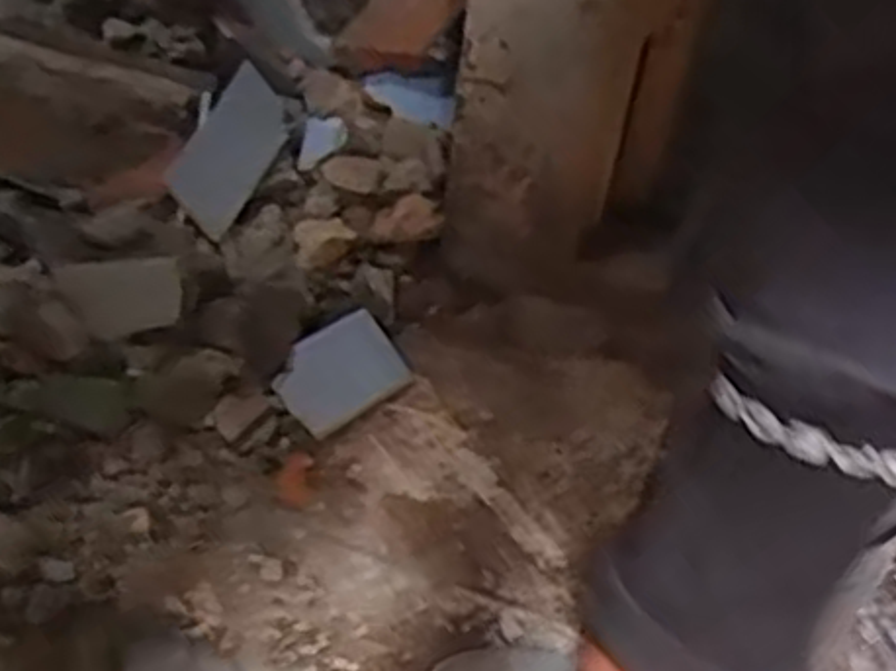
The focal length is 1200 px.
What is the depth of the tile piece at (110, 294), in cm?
116.1
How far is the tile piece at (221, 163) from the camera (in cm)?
129.7
